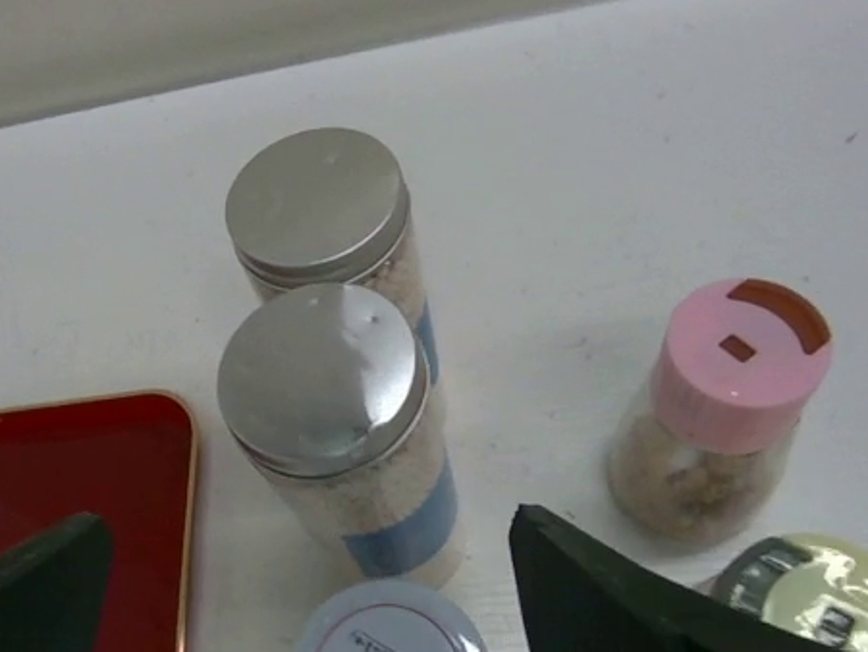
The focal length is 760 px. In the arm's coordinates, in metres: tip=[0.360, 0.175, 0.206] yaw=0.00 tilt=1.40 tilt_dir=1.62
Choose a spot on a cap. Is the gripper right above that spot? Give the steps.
Cap: pixel (743, 363)
Spot straight below the gripper: (393, 640)
Gap right in the picture ≈ 0.112 m
Gap up in the picture ≈ 0.072 m
Picture right, in the arm's axes = (cos(yaw), sin(yaw)) = (cos(0.00), sin(0.00)) = (1.000, 0.000)
Picture up, in the arm's axes = (-sin(yaw), cos(yaw)) = (0.000, 1.000)
Move = gap right × picture right + gap up × picture up = 0.112 × (1.000, 0.000) + 0.072 × (0.000, 1.000) = (0.112, 0.072) m
Goal = tip + move = (0.360, 0.175) + (0.112, 0.072) = (0.472, 0.247) m
Length of the move = √(0.112² + 0.072²) = 0.133 m
Lined up (within 0.02 m)? 0.133 ≥ 0.02, so no
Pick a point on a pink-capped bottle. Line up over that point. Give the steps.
Pink-capped bottle: pixel (705, 436)
Spot straight below the gripper: (393, 640)
Gap right in the picture ≈ 0.102 m
Gap up in the picture ≈ 0.060 m
Picture right, in the arm's axes = (cos(yaw), sin(yaw)) = (cos(0.00), sin(0.00)) = (1.000, 0.000)
Picture up, in the arm's axes = (-sin(yaw), cos(yaw)) = (0.000, 1.000)
Move = gap right × picture right + gap up × picture up = 0.102 × (1.000, 0.000) + 0.060 × (0.000, 1.000) = (0.102, 0.060) m
Goal = tip + move = (0.360, 0.175) + (0.102, 0.060) = (0.462, 0.235) m
Length of the move = √(0.102² + 0.060²) = 0.118 m
Lined up to begin with (within 0.02 m)? 0.118 ≥ 0.02, so no
